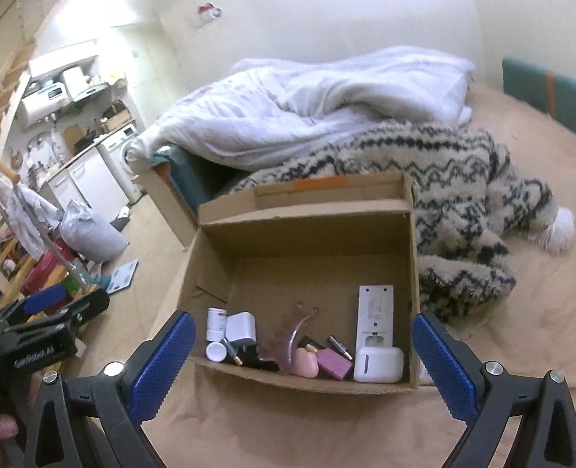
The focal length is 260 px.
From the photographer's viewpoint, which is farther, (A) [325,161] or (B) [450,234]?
(A) [325,161]

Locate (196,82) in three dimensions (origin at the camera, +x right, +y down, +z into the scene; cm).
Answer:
(-68.2, -109.8, 157.7)

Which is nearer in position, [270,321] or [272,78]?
[270,321]

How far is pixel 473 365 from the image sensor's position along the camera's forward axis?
0.06 m

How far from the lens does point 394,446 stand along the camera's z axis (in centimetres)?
19.1

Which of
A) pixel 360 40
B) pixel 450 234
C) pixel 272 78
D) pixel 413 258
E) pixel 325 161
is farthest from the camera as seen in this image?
pixel 360 40

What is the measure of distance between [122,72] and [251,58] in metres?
2.12

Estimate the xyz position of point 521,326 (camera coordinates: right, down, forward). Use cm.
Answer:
(30.2, 12.0, 22.1)

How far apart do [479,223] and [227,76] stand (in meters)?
1.58

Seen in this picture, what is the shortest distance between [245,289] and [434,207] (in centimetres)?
32.6

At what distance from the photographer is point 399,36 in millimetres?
1143

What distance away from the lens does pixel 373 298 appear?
0.991 ft

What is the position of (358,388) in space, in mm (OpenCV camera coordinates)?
(62, 141, 201)

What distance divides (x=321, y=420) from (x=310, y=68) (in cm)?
139.8

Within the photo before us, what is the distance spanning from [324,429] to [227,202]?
369 mm

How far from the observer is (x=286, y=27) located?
1252 millimetres

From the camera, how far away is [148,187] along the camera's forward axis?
3.200 ft

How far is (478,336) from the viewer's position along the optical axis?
246mm

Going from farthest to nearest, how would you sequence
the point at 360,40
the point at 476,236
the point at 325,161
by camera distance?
the point at 360,40 > the point at 325,161 > the point at 476,236

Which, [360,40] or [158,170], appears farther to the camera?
[360,40]

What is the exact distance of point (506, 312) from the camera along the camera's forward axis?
0.807 ft

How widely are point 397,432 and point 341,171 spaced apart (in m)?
0.44

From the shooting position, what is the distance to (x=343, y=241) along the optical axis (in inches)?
13.27
